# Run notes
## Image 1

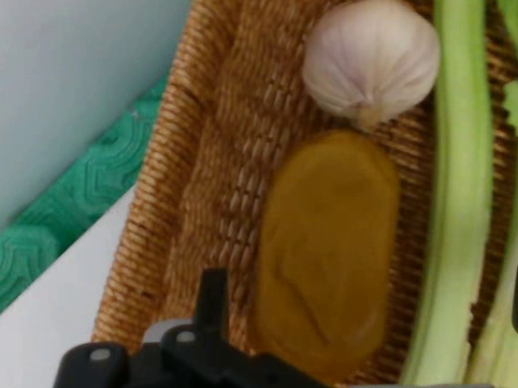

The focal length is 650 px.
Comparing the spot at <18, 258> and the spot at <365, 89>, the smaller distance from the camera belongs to the spot at <365, 89>.
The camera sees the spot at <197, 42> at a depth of 9 inches.
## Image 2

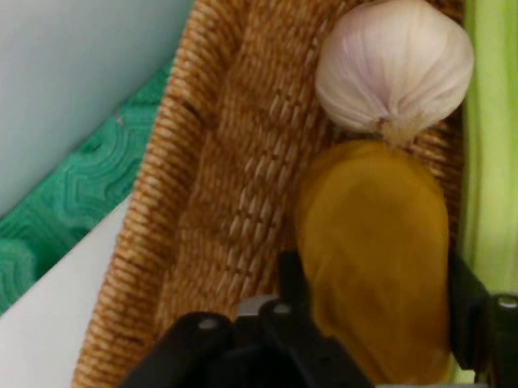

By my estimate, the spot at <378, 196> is 7 inches from the camera.
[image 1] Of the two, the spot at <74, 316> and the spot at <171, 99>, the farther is the spot at <74, 316>.
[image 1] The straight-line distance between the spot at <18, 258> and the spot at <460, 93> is 16 inches.
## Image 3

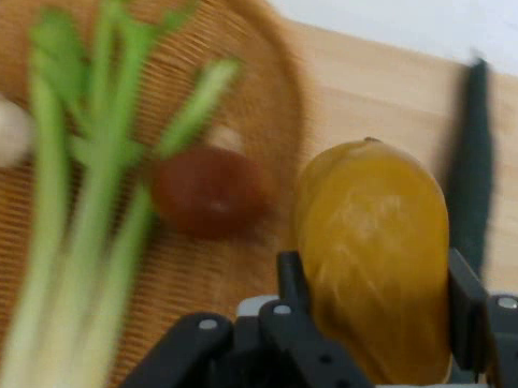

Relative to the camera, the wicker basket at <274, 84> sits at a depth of 17 inches.
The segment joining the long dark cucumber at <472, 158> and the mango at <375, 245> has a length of 12 inches.
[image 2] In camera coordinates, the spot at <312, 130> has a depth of 9 inches.
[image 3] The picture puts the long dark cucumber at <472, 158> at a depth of 18 inches.
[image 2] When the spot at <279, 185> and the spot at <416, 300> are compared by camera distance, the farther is the spot at <279, 185>.
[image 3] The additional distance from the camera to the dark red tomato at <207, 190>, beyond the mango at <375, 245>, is 8 inches.
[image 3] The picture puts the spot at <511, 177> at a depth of 18 inches.
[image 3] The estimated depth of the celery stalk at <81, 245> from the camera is 16 inches.
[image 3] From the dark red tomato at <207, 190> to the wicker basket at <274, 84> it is 4 inches.
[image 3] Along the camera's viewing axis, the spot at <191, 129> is 17 inches out.
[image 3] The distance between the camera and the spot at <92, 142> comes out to 17 inches.
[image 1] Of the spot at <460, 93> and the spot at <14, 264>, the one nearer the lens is the spot at <460, 93>.
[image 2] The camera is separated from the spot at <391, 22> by 8 inches.
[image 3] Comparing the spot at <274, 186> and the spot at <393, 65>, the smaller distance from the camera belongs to the spot at <274, 186>.
